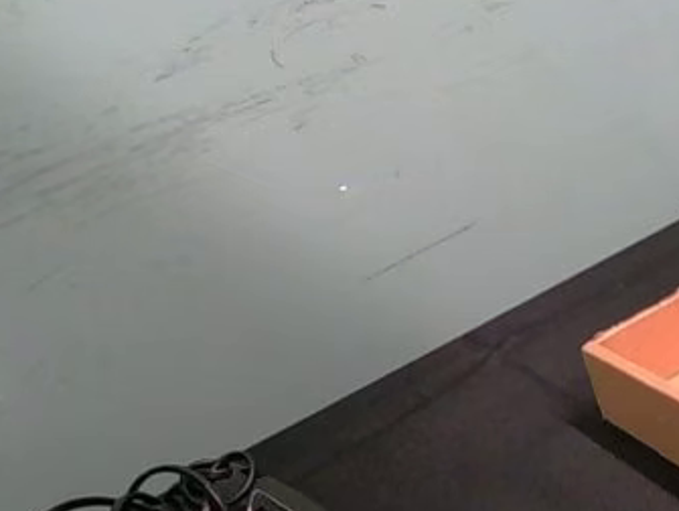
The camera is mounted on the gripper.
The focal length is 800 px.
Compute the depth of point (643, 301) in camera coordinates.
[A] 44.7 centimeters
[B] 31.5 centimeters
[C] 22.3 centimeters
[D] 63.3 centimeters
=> [A] 44.7 centimeters
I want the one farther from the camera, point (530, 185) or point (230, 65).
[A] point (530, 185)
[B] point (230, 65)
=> [A] point (530, 185)
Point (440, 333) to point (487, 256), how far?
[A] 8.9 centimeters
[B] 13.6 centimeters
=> [A] 8.9 centimeters
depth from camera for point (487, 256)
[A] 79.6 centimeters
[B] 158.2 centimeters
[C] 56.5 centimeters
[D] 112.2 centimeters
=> [A] 79.6 centimeters
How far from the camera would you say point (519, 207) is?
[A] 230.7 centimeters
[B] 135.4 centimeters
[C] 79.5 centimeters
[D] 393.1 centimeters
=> [C] 79.5 centimeters
